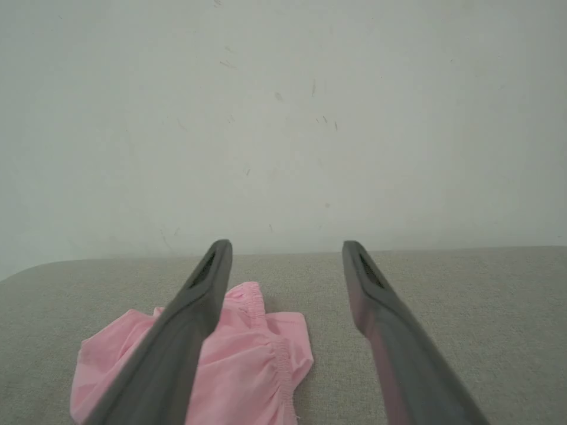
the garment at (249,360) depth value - 203 mm
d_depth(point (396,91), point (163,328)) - 409 mm
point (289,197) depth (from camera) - 599 mm
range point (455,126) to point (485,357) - 382 mm
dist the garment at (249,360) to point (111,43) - 607 mm
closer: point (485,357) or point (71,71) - point (485,357)
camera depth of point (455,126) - 488 mm
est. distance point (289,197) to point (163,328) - 531 mm
